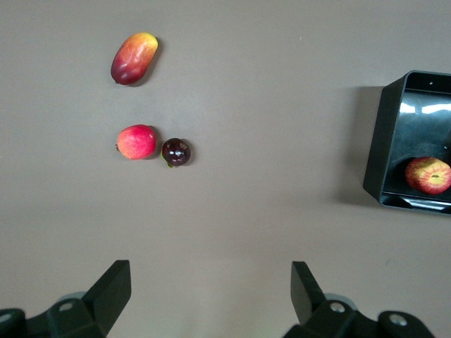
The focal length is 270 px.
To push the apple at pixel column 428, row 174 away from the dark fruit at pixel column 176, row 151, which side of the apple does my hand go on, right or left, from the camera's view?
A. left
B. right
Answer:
A
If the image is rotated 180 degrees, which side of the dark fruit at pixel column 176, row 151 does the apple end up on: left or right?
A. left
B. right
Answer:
A
